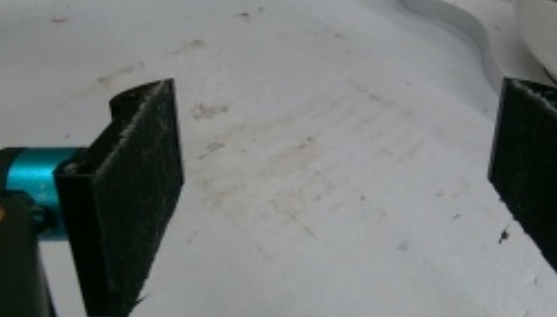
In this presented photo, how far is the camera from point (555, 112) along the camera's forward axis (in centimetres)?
9.1

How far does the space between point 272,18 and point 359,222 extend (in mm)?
196

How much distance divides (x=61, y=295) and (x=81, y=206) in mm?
143

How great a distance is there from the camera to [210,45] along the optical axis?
0.335 m

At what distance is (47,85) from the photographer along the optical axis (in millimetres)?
303

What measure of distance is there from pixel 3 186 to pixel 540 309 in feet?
0.641

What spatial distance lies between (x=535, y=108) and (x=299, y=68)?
0.740ft

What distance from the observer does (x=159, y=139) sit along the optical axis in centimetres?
10.3

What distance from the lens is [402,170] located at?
0.248 m

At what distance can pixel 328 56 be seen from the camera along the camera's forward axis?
32.3 cm

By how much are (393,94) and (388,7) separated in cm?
11.3

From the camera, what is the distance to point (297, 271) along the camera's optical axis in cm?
20.6

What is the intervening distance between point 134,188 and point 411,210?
167 millimetres

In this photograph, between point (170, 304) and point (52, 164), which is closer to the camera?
point (52, 164)

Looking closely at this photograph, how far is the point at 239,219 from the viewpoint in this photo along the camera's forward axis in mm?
226

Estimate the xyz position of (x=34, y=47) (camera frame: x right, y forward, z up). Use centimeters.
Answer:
(-16.8, 33.6, 7.6)

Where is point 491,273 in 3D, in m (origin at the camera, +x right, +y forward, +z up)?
(0.091, 0.205, -0.049)

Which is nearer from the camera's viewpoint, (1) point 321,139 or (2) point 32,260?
(2) point 32,260

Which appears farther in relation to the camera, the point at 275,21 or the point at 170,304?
the point at 275,21

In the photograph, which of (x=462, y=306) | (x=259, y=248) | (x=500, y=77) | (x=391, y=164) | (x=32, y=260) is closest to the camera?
(x=32, y=260)

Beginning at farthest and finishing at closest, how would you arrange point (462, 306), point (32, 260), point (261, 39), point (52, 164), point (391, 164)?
1. point (261, 39)
2. point (391, 164)
3. point (462, 306)
4. point (52, 164)
5. point (32, 260)

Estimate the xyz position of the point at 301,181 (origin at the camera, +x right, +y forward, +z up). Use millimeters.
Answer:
(12, 243, -11)

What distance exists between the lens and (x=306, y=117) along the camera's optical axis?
0.278 m
